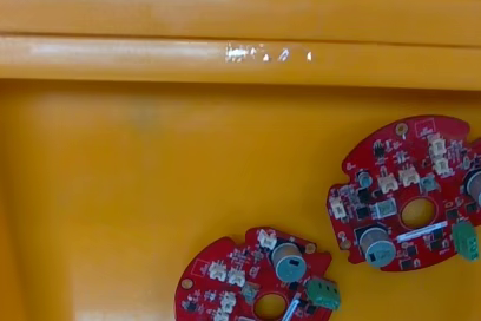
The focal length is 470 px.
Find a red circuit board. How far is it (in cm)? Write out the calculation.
Position in the image: (350, 210)
Edge pixels: (329, 193), (467, 193)
Size in pixels = 467 - 329 = 138 px
True size ≈ 7.3 cm
Depth = focal length · true size / size in pixels = 470 · 7.3 / 138 = 24.9 cm
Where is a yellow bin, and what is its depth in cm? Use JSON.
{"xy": [162, 53], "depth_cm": 16.5}
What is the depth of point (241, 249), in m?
0.247
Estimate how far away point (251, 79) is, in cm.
16.8
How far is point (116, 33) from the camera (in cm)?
16.3
